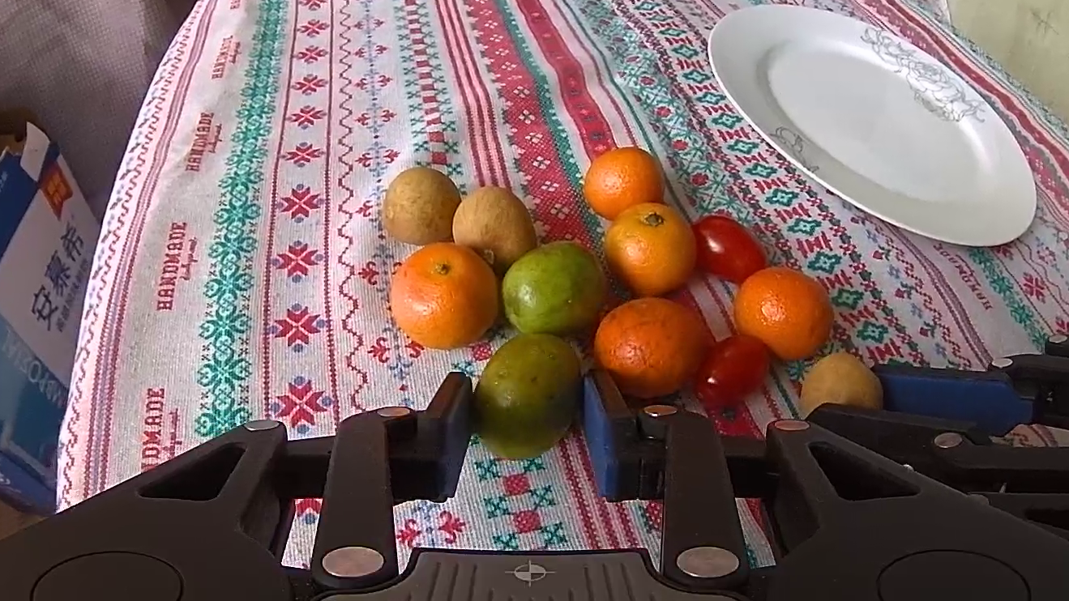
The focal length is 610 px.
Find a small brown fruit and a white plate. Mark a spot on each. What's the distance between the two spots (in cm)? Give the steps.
Small brown fruit: pixel (420, 202), depth ~ 19.4 cm
White plate: pixel (853, 103), depth ~ 29.4 cm
Offset across the image ~ 22.1 cm
Depth offset = 29.4 - 19.4 = 10.0 cm
Total distance = sqrt(offset across the image**2 + depth offset**2) = sqrt(22.1**2 + 10.0**2) = 24.3 cm
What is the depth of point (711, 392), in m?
0.171
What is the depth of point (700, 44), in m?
0.313
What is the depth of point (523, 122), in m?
0.264
